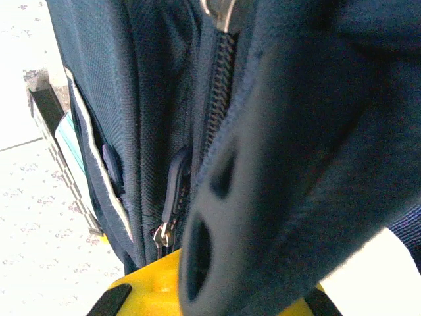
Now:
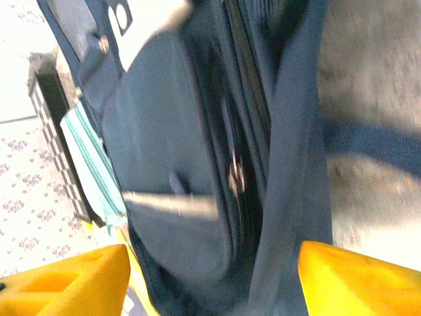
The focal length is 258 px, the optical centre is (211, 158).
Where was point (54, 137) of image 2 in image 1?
[57, 152]
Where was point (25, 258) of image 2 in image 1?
[47, 279]
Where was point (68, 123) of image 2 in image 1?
[62, 132]
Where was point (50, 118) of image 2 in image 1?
[50, 134]
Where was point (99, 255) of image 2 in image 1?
on the gripper
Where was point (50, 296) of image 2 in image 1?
on the gripper
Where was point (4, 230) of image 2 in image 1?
[23, 254]
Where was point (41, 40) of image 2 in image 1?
[31, 56]
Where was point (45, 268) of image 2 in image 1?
on the gripper
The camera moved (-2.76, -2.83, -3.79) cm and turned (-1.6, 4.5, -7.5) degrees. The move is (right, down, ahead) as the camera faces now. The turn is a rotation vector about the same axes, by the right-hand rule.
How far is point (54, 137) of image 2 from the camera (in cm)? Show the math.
Same point in image 1: (57, 152)
Lens distortion: small
Without the rotation = (57, 152) rotated by (1.6, -4.5, 7.5) degrees = (31, 122)
Disparity in x = 31 - 54 = -23 px
Pixels from centre = 31 - 211 = -180 px
Depth = (focal length * move right - pixels from centre * move ahead) / disparity = (258 * (-2.76) - (-180) * (-3.79)) / (-23) = (-712.08 - 682.2) / (-23) = -1394.28 / (-23) = 60.6 cm
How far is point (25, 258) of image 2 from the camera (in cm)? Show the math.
Same point in image 1: (47, 279)
Lens distortion: small
Without the rotation = (47, 279) rotated by (1.6, -4.5, 7.5) degrees = (4, 252)
Disparity in x = 4 - 25 = -21 px
Pixels from centre = 4 - 211 = -207 px
Depth = (focal length * move right - pixels from centre * move ahead) / disparity = (258 * (-2.76) - (-207) * (-3.79)) / (-21) = (-712.08 - 784.53) / (-21) = -1496.61 / (-21) = 71.3 cm
